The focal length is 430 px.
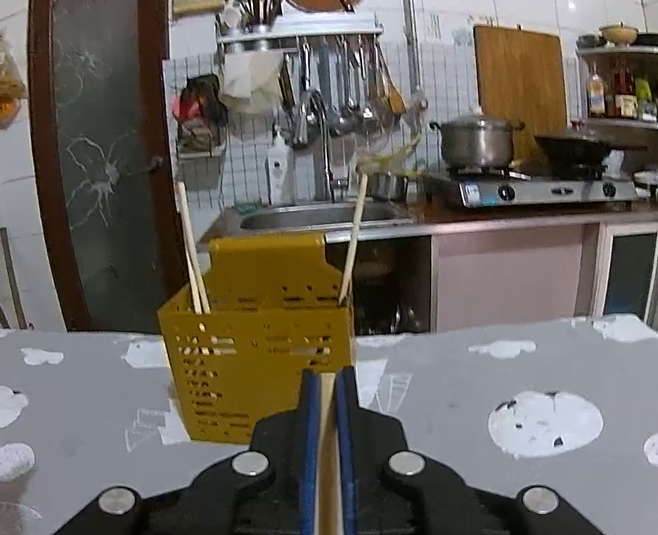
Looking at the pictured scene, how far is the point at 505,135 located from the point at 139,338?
117.3 cm

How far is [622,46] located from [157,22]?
6.106 ft

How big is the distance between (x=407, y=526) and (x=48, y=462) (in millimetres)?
387

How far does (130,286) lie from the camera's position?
167.5cm

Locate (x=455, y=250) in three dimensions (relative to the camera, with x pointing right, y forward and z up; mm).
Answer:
(346, 1157, 46)

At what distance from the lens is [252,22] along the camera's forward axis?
134.8 cm

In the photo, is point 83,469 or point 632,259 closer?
point 83,469

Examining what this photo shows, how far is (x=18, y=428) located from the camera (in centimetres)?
34.6

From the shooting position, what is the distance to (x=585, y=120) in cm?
158.1

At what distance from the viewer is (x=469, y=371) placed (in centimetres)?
42.7

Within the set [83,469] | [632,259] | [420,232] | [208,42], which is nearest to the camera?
[83,469]

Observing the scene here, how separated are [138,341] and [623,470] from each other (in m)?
0.559

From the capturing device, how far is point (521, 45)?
1.489 m

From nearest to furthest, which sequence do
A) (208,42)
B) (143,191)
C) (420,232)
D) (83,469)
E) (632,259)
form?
1. (83,469)
2. (420,232)
3. (632,259)
4. (208,42)
5. (143,191)

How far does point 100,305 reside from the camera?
5.547 ft

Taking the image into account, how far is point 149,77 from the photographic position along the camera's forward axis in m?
1.427

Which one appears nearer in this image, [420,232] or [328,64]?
[420,232]

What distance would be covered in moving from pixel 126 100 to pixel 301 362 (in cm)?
153.6

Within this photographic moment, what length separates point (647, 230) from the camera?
3.860 ft

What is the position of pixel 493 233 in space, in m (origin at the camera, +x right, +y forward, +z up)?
(0.466, 1.163, 0.095)

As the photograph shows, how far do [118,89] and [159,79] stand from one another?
7.00 inches

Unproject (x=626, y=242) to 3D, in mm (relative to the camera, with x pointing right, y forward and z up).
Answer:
(979, 1182, 82)

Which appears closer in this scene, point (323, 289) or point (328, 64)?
point (323, 289)
